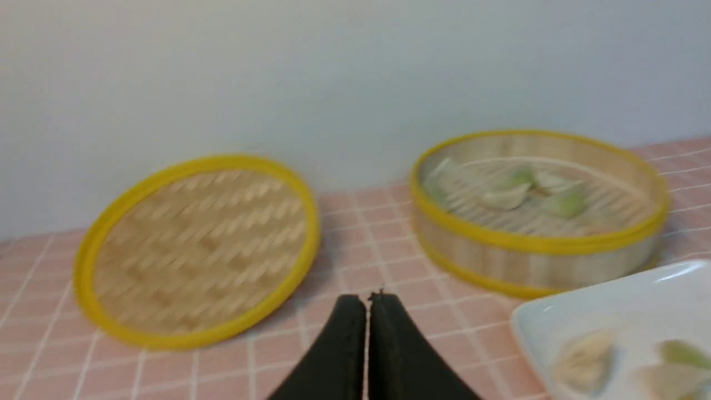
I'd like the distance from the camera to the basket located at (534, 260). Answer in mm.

Roughly 439 millimetres

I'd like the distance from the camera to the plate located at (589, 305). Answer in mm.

Roughly 435 millimetres

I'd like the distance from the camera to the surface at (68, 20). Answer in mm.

Roughly 495 millimetres

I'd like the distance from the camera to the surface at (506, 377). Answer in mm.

Roughly 390 millimetres

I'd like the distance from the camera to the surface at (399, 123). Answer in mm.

Roughly 639 millimetres

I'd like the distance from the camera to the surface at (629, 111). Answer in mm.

Roughly 704 millimetres

